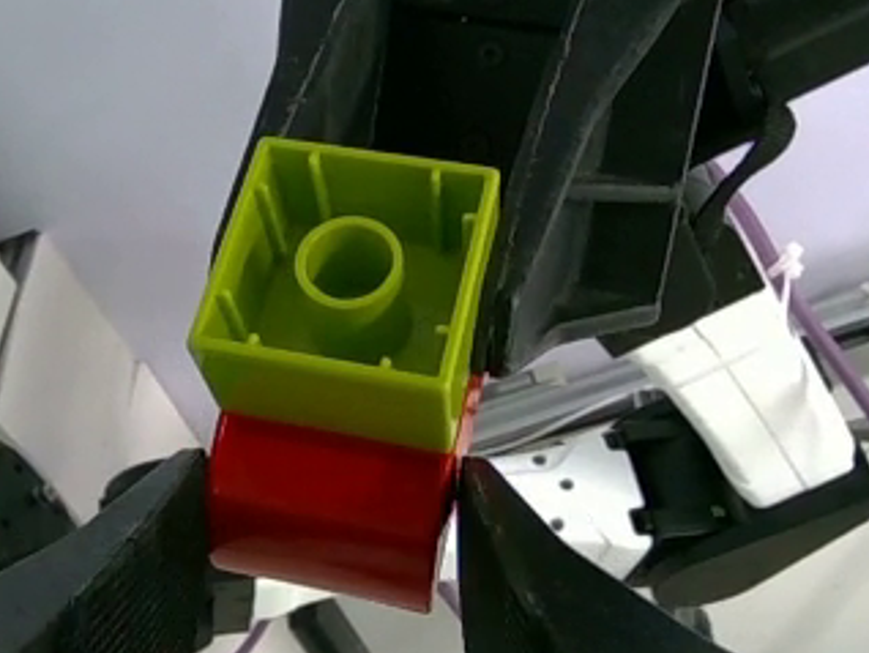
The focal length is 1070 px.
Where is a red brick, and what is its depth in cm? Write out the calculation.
Location: (337, 501)
Endpoints: (211, 452), (452, 501)
Span in pixels = sqrt((452 - 211)^2 + (501 - 452)^2) = 246 px
Actual span ≈ 3.1 cm
Depth = focal length * actual span / span in pixels = 1070 * 3.1 / 246 = 13.5 cm
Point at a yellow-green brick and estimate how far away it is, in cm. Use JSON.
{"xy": [345, 293], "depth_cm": 13.6}
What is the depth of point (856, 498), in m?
0.47
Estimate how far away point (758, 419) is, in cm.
44.9
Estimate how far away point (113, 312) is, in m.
0.78
